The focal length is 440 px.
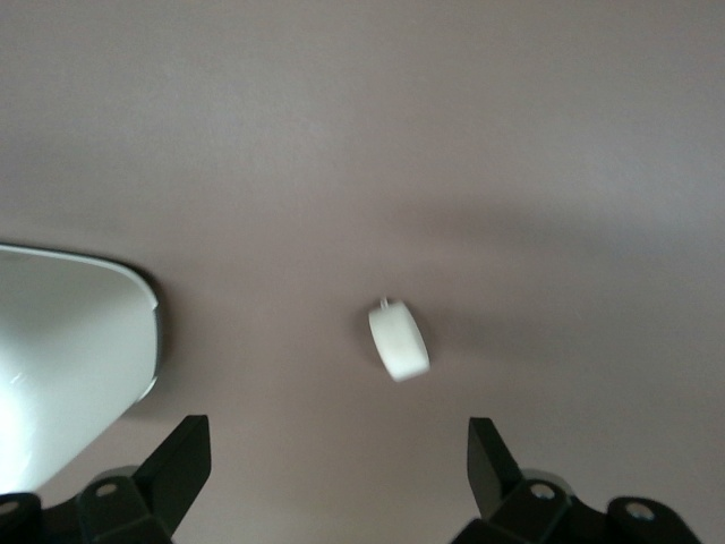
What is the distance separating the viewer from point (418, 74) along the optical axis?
1.129 feet

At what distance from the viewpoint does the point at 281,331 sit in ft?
1.300

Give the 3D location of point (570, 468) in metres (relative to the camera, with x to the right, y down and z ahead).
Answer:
(0.199, 0.187, 0.424)

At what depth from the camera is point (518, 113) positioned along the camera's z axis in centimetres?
34.9

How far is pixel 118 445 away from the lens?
0.428 m

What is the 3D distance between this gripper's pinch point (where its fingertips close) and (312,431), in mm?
273

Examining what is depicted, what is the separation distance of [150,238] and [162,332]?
86 millimetres

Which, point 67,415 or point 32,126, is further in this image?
point 32,126

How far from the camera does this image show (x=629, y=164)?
0.357 meters

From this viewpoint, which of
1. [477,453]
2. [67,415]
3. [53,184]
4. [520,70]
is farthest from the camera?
[53,184]

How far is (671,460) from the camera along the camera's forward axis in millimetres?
420

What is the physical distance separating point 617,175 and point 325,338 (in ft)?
0.931

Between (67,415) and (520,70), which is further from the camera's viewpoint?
(520,70)

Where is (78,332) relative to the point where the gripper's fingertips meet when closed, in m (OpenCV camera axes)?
(-0.180, -0.025, 0.125)

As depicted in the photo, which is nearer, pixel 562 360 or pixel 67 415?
pixel 67 415

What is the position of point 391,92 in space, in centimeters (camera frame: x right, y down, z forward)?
(2.0, -14.6, 34.7)

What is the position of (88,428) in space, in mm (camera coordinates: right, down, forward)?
(-197, 108, 309)

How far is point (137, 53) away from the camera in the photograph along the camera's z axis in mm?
344

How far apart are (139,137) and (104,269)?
11.2cm

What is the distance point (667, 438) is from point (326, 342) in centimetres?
33.7

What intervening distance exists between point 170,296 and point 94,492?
1.011 feet

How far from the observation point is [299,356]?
0.402m

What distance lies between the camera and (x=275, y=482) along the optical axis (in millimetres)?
434

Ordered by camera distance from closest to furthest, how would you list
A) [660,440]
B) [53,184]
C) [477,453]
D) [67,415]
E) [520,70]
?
[477,453]
[67,415]
[520,70]
[53,184]
[660,440]

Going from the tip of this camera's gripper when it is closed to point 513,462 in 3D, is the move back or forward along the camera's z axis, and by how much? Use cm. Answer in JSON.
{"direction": "back", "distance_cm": 4.6}

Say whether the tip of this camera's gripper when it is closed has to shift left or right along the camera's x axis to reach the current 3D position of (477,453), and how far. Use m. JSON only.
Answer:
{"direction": "right", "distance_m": 0.045}

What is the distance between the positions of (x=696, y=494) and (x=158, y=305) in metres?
0.544
